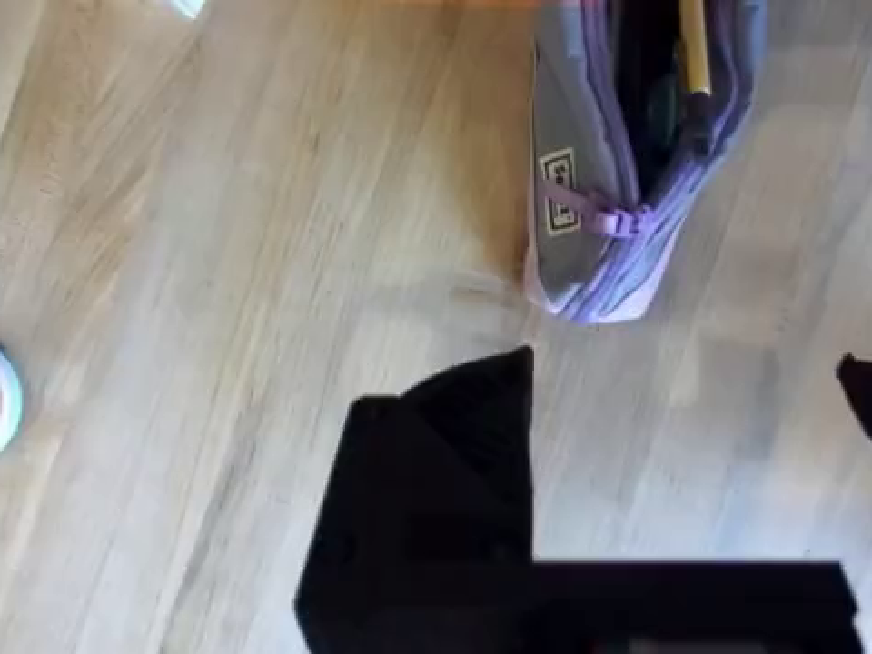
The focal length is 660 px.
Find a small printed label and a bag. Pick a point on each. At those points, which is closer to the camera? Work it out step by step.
Small printed label: at (564, 220), depth ~ 32.5 cm
Bag: at (627, 157), depth ~ 29.1 cm
Comparison: 29.1 < 32.5
Closer: bag
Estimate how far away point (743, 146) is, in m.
0.380
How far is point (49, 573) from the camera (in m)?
0.387
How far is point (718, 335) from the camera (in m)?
0.381
